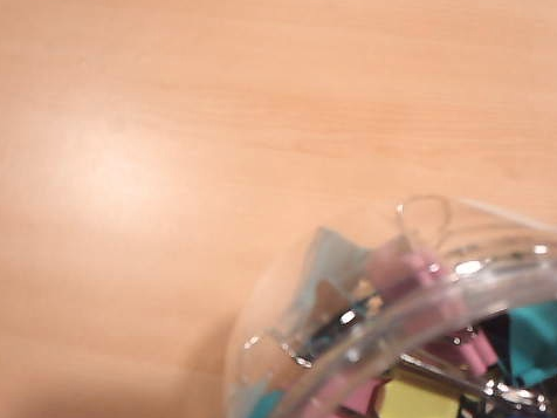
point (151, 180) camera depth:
30 cm.
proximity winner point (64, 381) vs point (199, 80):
Point (64, 381).
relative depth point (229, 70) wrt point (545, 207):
5 cm.
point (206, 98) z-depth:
31 cm.
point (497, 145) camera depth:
28 cm.
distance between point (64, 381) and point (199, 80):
18 cm.
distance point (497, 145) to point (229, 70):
16 cm.
